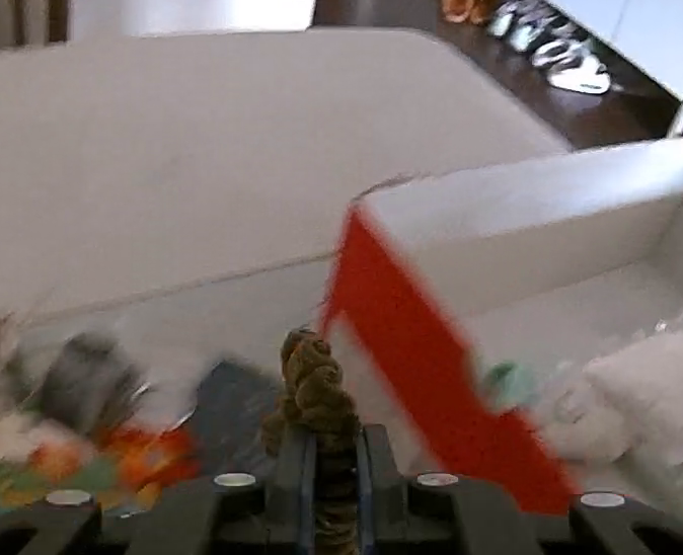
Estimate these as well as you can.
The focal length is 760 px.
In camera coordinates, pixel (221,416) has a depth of thirty-seven centimetres.
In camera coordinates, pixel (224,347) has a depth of forty centimetres.
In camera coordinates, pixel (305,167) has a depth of fifty-three centimetres.
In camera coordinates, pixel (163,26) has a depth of one hundred thirty-six centimetres.
